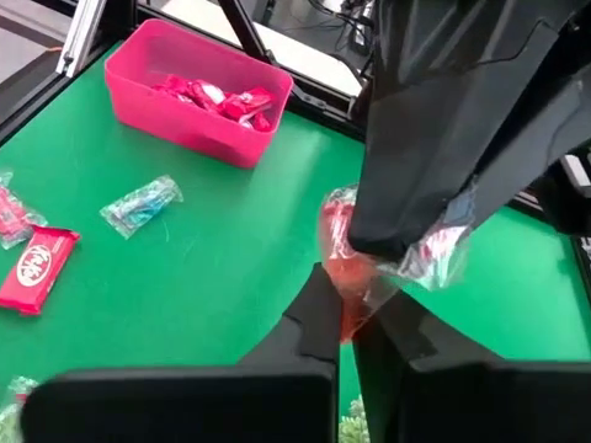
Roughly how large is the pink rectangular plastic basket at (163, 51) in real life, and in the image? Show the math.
True size ≈ 19.5 cm
Edge pixels: (109, 57), (277, 125)
Size in the image = √((277 - 109)² + (125 - 57)²) = 181 px
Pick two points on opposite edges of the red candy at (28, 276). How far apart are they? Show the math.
True size ≈ 7.1 cm
Edge pixels: (12, 308), (53, 228)
Size in the image = √((53 - 12)² + (308 - 228)²) = 90 px
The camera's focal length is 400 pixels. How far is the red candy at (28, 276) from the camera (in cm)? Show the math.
Distance from the camera = focal length × true size / size in the image = 400 × 7.1 / 90 = 31.6 cm
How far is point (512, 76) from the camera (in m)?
0.07
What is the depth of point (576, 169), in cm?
14.0
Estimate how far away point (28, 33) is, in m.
1.57
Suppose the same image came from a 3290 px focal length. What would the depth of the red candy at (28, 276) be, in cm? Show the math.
Distance from the camera = focal length × true size / size in the image = 3290 × 7.1 / 90 = 259.5 cm
